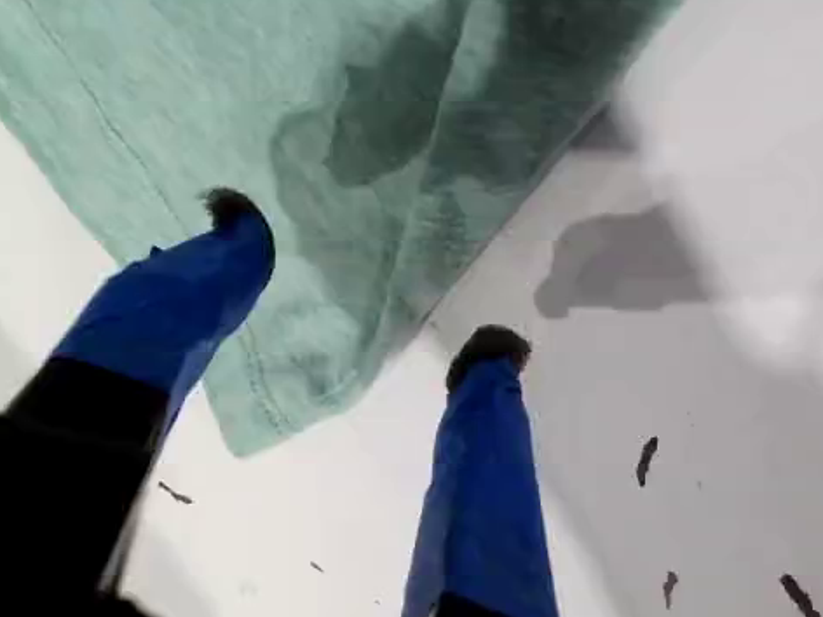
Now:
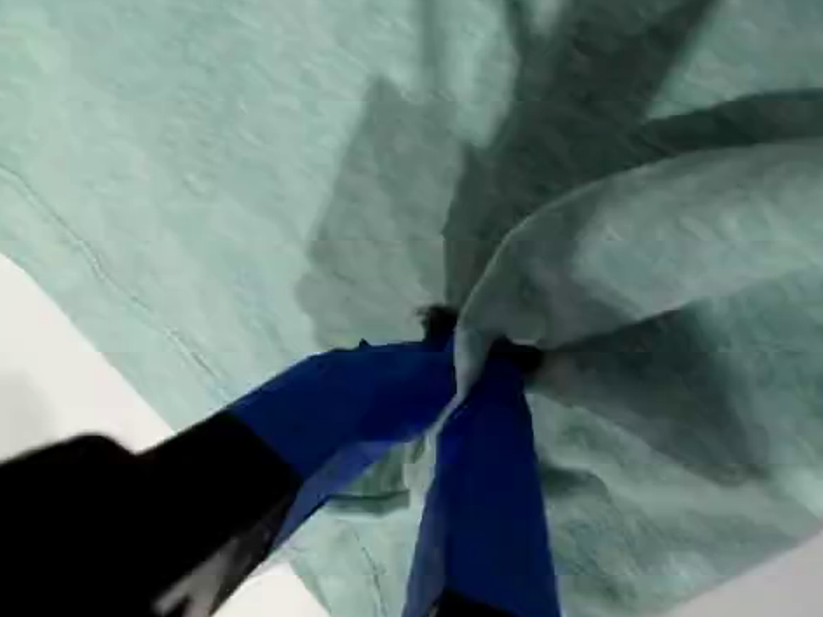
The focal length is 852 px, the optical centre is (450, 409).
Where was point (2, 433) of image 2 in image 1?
out of view
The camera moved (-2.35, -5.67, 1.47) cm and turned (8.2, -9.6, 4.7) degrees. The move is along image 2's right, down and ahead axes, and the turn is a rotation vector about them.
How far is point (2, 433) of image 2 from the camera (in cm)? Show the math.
In image 1: out of view, so can't triangulate
Depth ≈ 23.8 cm
